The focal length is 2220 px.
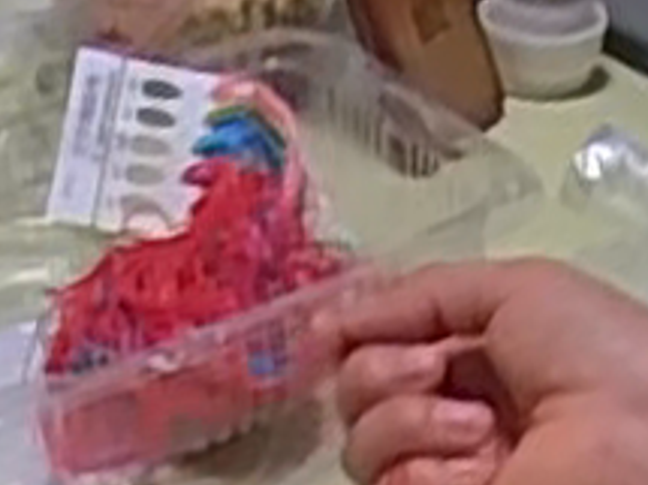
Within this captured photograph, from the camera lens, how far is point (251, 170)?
798 mm

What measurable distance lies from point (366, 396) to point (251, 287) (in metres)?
0.130

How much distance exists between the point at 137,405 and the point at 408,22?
11.64 inches

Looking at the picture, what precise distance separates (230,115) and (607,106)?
24.2 cm

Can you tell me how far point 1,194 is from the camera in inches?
33.45

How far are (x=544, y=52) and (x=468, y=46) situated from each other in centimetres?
5.5

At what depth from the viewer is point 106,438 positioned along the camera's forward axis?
680 millimetres

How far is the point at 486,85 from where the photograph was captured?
0.956 metres

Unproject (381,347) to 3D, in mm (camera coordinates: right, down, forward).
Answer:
(15, 28, 599)

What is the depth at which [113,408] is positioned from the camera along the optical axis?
0.669 meters

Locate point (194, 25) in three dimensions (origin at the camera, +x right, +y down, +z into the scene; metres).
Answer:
(-0.054, -0.090, 0.923)

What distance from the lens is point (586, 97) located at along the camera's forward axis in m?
0.984

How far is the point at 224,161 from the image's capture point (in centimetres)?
79.3

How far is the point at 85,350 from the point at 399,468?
14.6 centimetres

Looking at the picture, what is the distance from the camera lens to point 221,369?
2.235ft

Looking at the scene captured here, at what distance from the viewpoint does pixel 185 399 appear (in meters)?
0.682

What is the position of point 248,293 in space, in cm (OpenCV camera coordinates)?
(-2.4, 1.7, 71.9)
